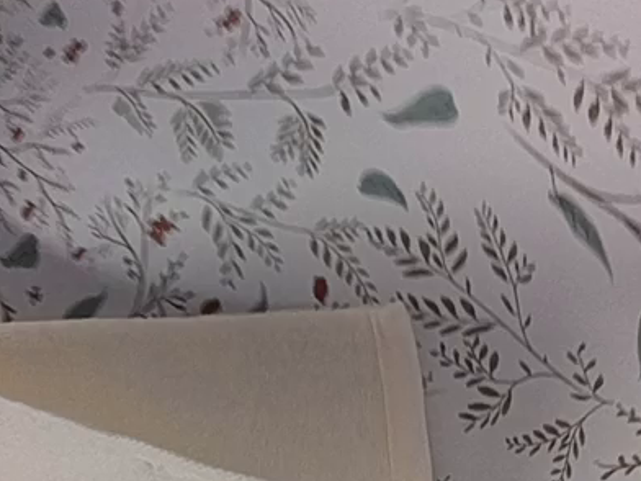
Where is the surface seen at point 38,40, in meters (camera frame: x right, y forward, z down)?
(-0.186, 0.320, -0.133)

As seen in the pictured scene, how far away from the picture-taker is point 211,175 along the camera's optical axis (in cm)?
25.3

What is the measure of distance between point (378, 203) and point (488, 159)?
4.8 cm

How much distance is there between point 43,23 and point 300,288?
260 mm

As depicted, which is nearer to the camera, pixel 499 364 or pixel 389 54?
pixel 499 364

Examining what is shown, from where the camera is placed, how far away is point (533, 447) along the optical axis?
18.7 centimetres

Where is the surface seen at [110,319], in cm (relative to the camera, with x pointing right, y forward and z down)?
(-9.7, 24.2, 3.5)

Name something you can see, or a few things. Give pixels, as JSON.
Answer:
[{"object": "towel", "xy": [123, 445]}]

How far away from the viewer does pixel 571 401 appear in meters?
0.187

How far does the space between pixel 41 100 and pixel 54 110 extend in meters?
0.017

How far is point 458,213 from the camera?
0.707 ft

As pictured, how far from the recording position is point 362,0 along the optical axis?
0.252 m

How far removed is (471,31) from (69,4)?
0.835 ft

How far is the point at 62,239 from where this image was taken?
27.4 cm

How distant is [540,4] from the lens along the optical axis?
0.225 m

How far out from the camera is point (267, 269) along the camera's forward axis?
23.4 centimetres

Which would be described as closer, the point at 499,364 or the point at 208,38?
the point at 499,364

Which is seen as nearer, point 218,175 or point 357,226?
point 357,226
